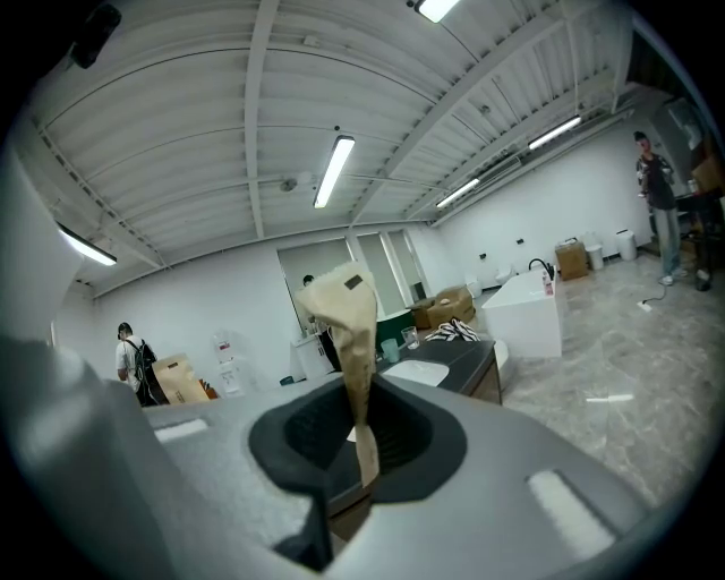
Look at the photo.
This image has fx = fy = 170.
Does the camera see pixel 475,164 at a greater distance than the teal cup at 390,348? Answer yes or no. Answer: yes
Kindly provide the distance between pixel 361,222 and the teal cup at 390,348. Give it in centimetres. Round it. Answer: 357 cm
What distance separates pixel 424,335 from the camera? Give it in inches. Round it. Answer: 123 in
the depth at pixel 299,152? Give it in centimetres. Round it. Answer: 161 cm
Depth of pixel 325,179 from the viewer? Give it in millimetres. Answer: 1824 mm
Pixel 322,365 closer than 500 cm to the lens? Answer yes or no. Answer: yes
